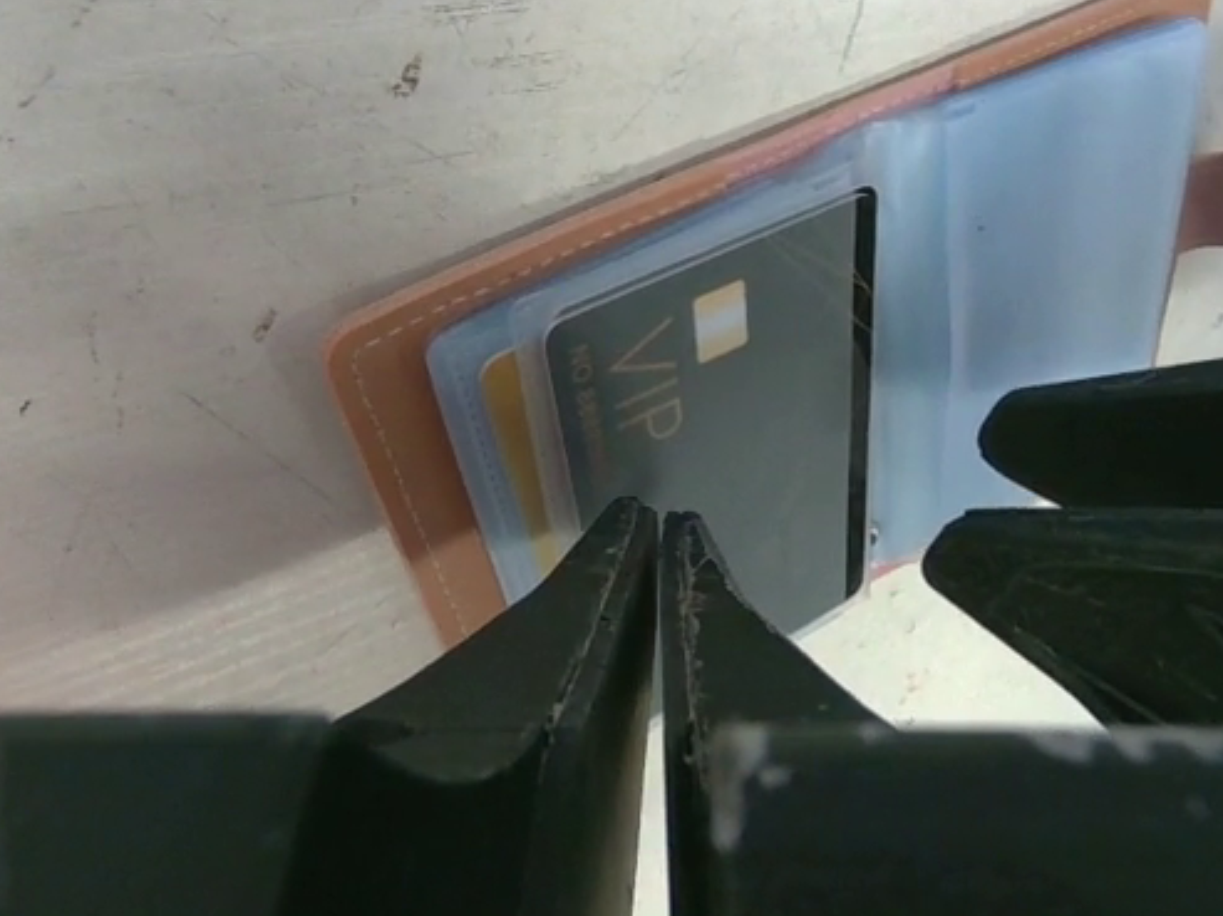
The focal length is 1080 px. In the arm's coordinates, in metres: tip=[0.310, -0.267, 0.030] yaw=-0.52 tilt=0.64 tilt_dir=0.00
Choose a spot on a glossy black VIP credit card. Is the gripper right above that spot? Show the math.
Glossy black VIP credit card: at (710, 366)
Where the gripper would land: (620, 488)
Gap right in the picture ~ 0.015 m
Gap up in the picture ~ 0.016 m
Picture right, in the arm's axes = (cos(yaw), sin(yaw)) = (cos(-0.52), sin(-0.52)) = (0.868, -0.497)
Picture up, in the arm's axes = (-sin(yaw), cos(yaw)) = (0.497, 0.868)
Move = gap right * picture right + gap up * picture up = 0.015 * (0.868, -0.497) + 0.016 * (0.497, 0.868) = (0.021, 0.006) m
Target = tip + move = (0.310, -0.267) + (0.021, 0.006) = (0.331, -0.261) m
Length of the move = sqrt(0.021**2 + 0.006**2) = 0.022 m
Lined up (within 0.02 m)? 0.022 >= 0.02, so no
